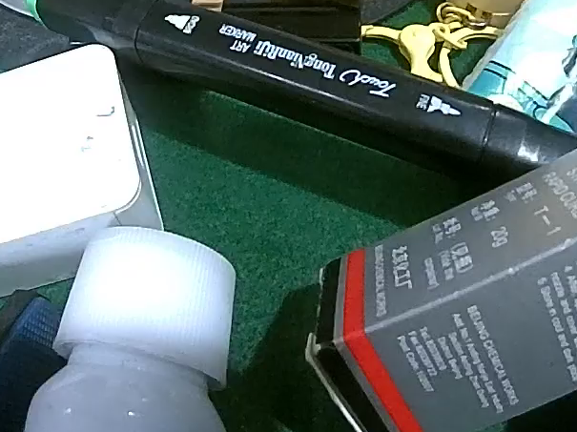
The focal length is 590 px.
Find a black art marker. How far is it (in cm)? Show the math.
Location: (316, 84)
Edges: (288, 116), (313, 43)
Size in the image = sqrt((313 - 288)^2 + (116 - 43)^2) = 77 px
Actual size: about 1.5 cm
Depth = focal length * actual size / size in the image = 590 * 1.5 / 77 = 11.5 cm
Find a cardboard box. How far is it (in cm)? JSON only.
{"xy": [548, 282], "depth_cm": 6.9}
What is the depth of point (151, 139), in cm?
12.9
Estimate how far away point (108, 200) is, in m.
0.098
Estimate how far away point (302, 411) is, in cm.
9.6
